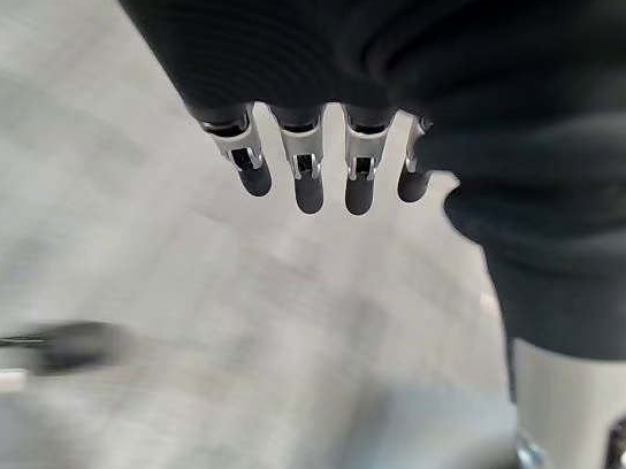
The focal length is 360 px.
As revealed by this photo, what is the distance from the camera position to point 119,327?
511 millimetres

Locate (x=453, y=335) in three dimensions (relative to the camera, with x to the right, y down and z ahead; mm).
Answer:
(312, 224, 762)

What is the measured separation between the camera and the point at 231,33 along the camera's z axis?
0.068 m

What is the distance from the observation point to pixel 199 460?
0.513 m

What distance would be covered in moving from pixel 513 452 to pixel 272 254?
460 millimetres

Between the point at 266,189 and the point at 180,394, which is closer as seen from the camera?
the point at 266,189

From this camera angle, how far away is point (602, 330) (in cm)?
5.9

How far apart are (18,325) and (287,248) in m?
0.372

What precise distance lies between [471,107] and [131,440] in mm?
584

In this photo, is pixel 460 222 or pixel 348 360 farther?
pixel 348 360

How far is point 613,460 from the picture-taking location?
65 mm

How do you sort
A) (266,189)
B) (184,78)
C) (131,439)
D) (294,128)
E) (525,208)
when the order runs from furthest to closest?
(131,439)
(266,189)
(294,128)
(184,78)
(525,208)

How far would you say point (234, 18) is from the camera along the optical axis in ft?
0.212

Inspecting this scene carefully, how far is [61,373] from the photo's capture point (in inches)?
18.46

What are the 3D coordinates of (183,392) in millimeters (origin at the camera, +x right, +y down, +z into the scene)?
(-186, 230, 525)

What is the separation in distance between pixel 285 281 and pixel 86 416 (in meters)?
0.326

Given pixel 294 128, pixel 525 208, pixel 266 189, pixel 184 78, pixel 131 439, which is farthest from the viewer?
pixel 131 439

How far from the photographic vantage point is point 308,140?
0.464 feet

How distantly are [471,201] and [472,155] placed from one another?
0.011m

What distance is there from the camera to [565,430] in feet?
0.221

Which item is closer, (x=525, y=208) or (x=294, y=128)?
(x=525, y=208)

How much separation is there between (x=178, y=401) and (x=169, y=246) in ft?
0.747

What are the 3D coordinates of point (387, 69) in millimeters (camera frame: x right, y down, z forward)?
(14, -30, 67)
